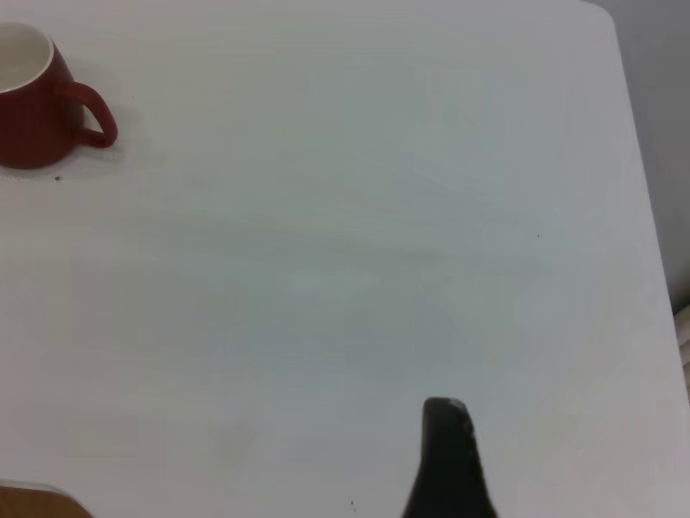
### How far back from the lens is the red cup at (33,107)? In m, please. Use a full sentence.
Relative to the camera, the red cup at (33,107) sits at a depth of 0.498 m.

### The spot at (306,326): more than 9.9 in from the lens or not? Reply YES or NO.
YES.

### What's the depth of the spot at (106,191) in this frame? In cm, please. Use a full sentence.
The spot at (106,191) lies at roughly 55.0 cm from the camera.

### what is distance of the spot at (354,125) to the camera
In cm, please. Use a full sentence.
From the viewpoint of this photo, the spot at (354,125) is 61.3 cm away.

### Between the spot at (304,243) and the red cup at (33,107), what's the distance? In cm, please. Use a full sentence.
The direct distance between the spot at (304,243) and the red cup at (33,107) works out to 23.0 cm.

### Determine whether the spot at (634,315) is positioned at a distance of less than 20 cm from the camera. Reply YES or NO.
NO.

